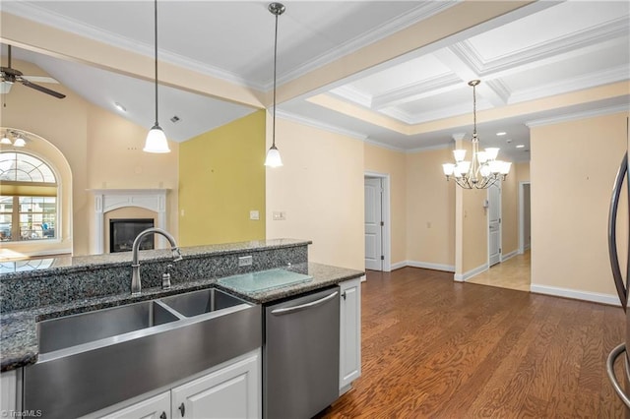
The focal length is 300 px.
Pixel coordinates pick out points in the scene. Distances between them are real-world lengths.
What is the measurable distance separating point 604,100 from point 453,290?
319cm

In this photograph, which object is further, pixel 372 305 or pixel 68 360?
pixel 372 305

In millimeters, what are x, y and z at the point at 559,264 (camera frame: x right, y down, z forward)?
(3636, 812, 4531)

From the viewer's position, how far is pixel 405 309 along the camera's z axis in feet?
13.2

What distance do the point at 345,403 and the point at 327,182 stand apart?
126 inches

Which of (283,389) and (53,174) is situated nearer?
(283,389)

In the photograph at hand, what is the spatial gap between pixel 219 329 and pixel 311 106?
3095 mm

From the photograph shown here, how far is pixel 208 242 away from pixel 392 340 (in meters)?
3.59

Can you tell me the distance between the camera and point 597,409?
205cm

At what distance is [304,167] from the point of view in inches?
175

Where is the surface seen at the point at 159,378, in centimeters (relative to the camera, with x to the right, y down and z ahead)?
(-66, 72, 129)

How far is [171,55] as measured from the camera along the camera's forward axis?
9.89 ft

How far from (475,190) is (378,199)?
1.89 meters

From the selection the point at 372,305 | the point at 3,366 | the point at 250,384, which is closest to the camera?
the point at 3,366

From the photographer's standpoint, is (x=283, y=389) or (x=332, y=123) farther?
(x=332, y=123)

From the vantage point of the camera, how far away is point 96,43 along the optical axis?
2.63 metres

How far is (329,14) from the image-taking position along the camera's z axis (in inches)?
94.5

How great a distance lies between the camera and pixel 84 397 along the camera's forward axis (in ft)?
3.67

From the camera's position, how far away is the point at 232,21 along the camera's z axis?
253 centimetres

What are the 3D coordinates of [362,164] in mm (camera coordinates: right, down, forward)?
(858, -805, 5477)

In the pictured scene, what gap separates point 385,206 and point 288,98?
137 inches

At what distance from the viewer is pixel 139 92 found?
491 centimetres

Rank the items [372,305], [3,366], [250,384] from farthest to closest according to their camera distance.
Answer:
[372,305] > [250,384] > [3,366]
